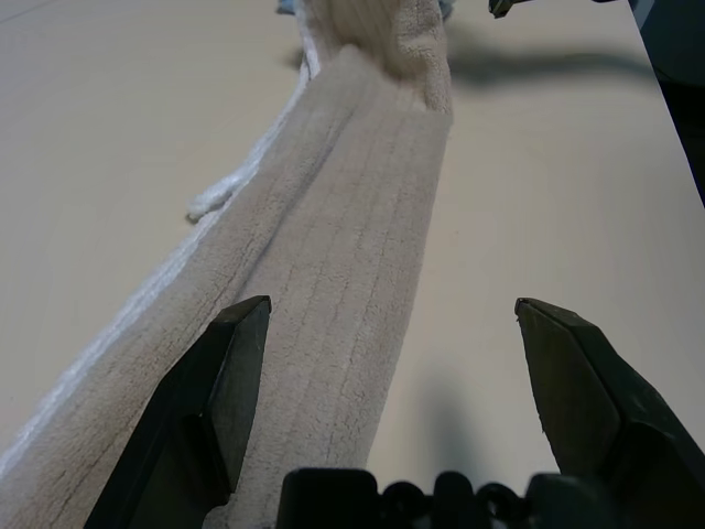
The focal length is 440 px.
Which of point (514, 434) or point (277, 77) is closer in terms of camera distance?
point (514, 434)

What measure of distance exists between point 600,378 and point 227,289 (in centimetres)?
14.1

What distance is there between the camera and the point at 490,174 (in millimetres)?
245

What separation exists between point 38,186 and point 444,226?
0.706 feet

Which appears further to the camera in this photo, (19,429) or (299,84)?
(299,84)

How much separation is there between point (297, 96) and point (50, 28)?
0.250m

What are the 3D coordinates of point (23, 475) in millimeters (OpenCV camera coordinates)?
(-103, 64, 133)

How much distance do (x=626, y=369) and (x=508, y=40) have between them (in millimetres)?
380

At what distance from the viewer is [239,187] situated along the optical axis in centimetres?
22.5

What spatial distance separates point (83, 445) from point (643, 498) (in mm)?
154

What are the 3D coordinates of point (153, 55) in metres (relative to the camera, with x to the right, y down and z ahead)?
(-0.157, -0.169, 0.335)

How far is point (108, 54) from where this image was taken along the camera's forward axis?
0.336 m

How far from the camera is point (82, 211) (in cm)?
21.5

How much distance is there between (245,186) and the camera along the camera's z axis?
0.733 ft

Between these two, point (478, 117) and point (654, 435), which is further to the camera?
point (478, 117)

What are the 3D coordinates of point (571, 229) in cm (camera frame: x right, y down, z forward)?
(11.0, -2.0, 21.7)

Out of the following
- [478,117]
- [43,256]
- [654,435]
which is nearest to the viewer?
[654,435]

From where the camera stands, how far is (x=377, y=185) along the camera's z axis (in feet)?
0.751

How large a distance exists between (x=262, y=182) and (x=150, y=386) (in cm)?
11.6

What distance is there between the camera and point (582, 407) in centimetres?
8.4

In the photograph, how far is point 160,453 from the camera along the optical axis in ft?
0.223

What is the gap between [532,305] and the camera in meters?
0.112

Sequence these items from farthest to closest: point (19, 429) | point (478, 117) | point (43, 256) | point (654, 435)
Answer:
point (478, 117) → point (43, 256) → point (19, 429) → point (654, 435)
